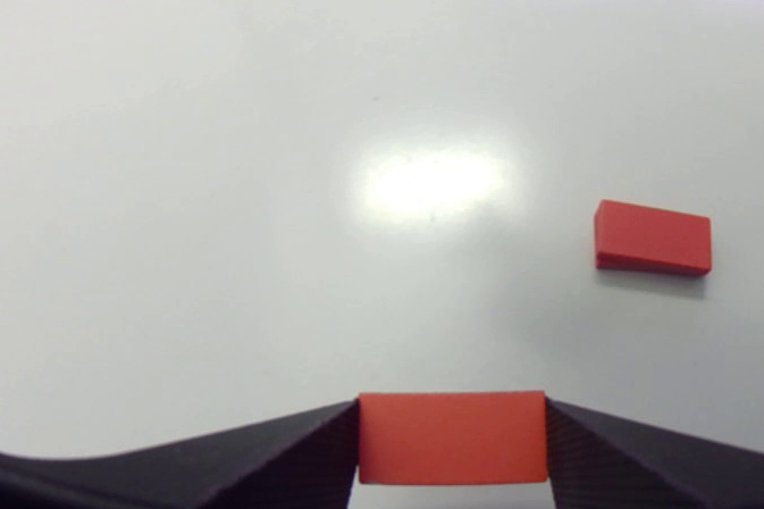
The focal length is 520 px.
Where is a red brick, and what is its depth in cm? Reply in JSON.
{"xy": [451, 452], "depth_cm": 13.7}
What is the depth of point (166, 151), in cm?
20.8
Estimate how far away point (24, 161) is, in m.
0.22
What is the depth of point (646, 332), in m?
0.17
